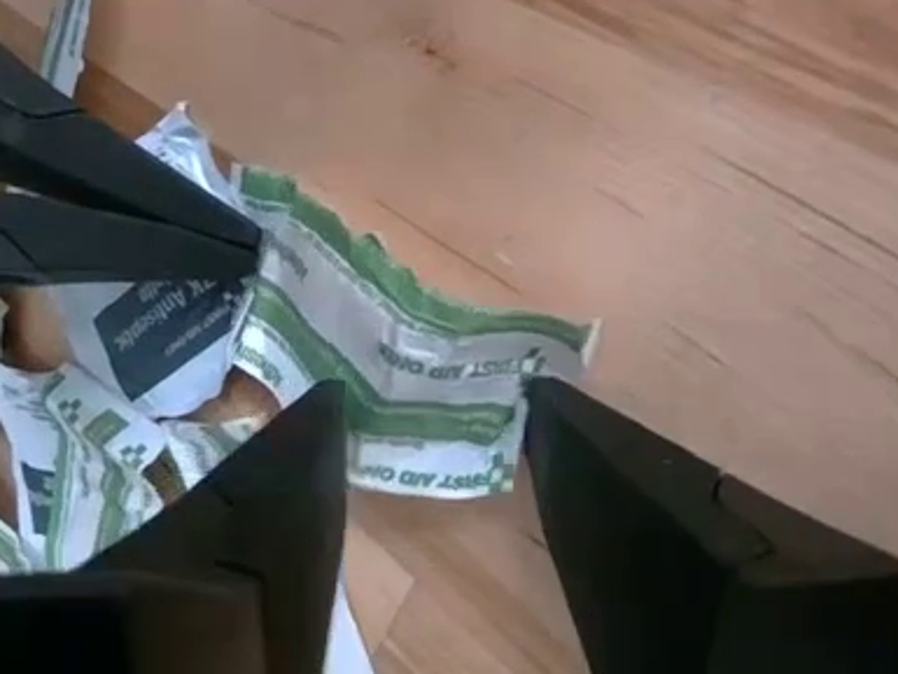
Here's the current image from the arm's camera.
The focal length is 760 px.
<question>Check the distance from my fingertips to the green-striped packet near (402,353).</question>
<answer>0.4 inches</answer>
